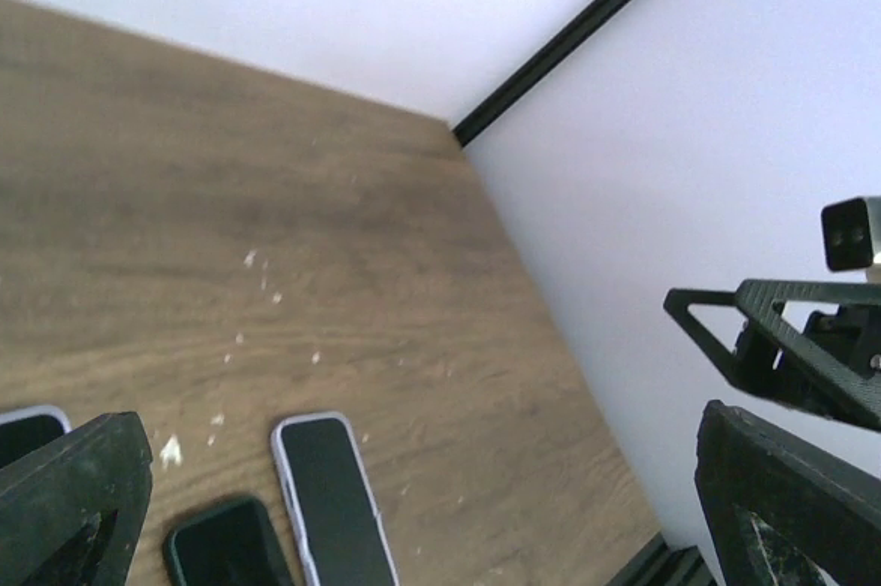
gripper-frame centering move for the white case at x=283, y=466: Left: 10.4 cm; down: 28.2 cm
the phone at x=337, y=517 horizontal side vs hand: Left
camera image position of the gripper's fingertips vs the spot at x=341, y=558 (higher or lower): Higher
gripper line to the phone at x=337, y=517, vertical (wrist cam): Down: 32.2 cm
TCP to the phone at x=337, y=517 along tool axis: 24.7 cm
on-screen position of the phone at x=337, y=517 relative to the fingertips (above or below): Below
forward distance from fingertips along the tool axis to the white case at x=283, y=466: 26.0 cm
